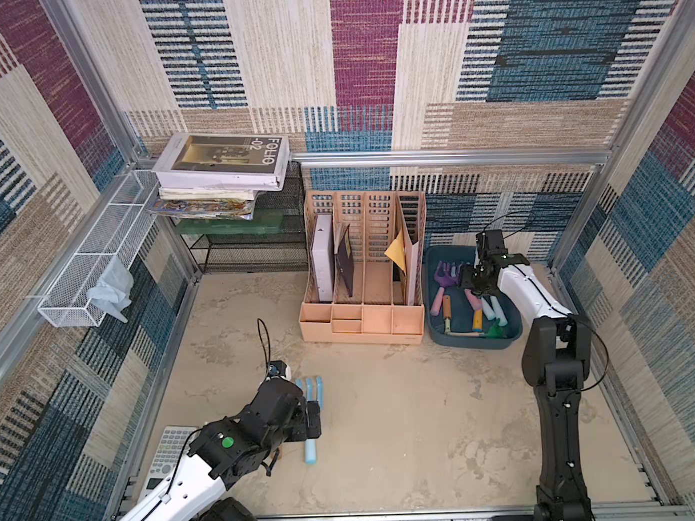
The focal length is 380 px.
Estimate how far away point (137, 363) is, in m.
0.965
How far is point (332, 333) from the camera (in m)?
1.024
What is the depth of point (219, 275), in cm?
123.9
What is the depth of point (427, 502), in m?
0.802
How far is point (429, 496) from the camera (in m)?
0.810
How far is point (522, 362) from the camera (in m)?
0.704
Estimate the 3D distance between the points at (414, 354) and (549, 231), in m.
0.595
